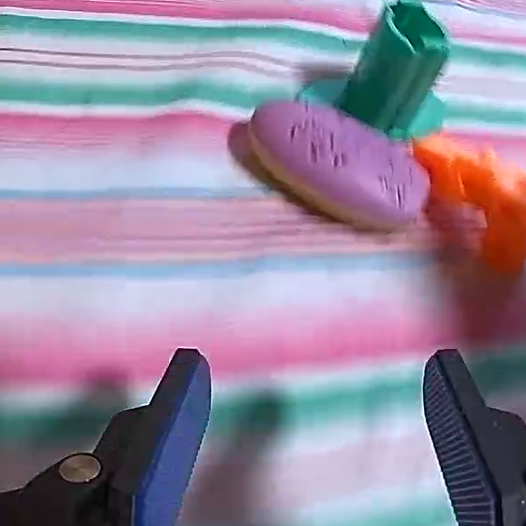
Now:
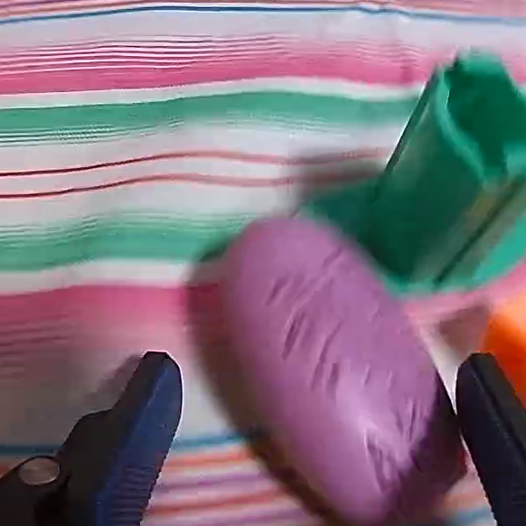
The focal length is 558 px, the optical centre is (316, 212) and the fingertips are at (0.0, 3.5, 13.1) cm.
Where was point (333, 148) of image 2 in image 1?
[325, 61]
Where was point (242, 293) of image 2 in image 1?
[271, 131]
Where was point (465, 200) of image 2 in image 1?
[402, 71]
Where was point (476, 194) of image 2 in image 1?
[406, 69]
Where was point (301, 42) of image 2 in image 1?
[305, 3]
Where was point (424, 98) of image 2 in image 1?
[380, 23]
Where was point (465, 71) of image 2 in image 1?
[403, 10]
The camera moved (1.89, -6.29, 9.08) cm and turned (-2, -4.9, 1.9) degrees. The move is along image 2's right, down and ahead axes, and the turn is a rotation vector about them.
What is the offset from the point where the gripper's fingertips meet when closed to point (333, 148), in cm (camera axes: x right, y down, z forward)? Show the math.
Same point in image 1: (325, 61)
Lens distortion: small
Corrected for the turn = (325, 61) rotated by (2, 4.9, -1.9) degrees = (368, 38)
Disparity in y = 38 - 148 = -110 px
Pixels from centre = 38 - 212 = -174 px
Depth = (focal length · move down - pixels from centre · move ahead) / disparity = (558 · (-6.29) - (-174) · 9.08) / (-110) = (-3509.82 - (-1579.92)) / (-110) = -1929.9 / (-110) = 17.5 cm
Right of the camera = (x - centre x) · depth / focal length = (333 - 316) · 17.5 / 558 = 0.5 cm
Down from the camera = (y - centre y) · depth / focal length = (148 - 212) · 17.5 / 558 = -2.0 cm
From the fingertips = (right, down, depth) - fingertips = (0.5, -2.0, 17.5) - (0.0, 3.5, 13.1) = (0.5, -5.5, 4.4) cm
If I closed now, would that point be between the fingertips? no
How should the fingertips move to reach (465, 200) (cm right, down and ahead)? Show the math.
Same point in image 1: (402, 71)
Lens distortion: small
Corrected for the turn = (402, 71) rotated by (2, 4.9, -1.9) degrees = (447, 44)
Disparity in y = 44 - 200 = -156 px
Pixels from centre = 44 - 212 = -168 px
Depth = (focal length · move down - pixels from centre · move ahead) / disparity = (558 · (-6.29) - (-168) · 9.08) / (-156) = (-3509.82 - (-1525.44)) / (-156) = -1984.38 / (-156) = 12.7 cm
Right of the camera = (x - centre x) · depth / focal length = (465 - 316) · 12.7 / 558 = 3.4 cm
Down from the camera = (y - centre y) · depth / focal length = (200 - 212) · 12.7 / 558 = -0.3 cm
From the fingertips = (right, down, depth) - fingertips = (3.4, -0.3, 12.7) - (0.0, 3.5, 13.1) = (3.4, -3.8, -0.4) cm
If I closed now, would that point be between the fingertips? no
